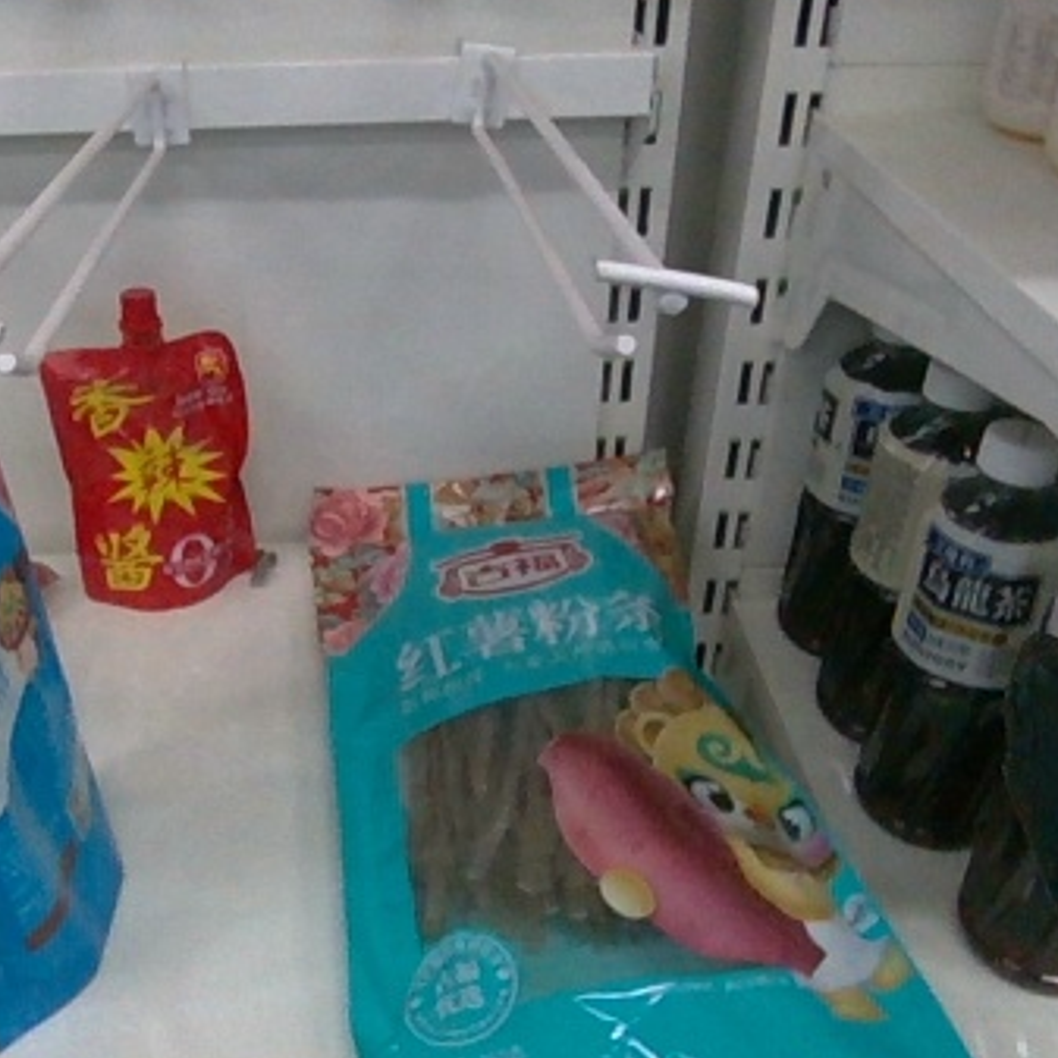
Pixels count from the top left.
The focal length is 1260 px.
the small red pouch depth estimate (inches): 25.3
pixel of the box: No box in view
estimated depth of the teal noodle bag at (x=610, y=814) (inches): 18.9
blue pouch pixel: (x=10, y=751)
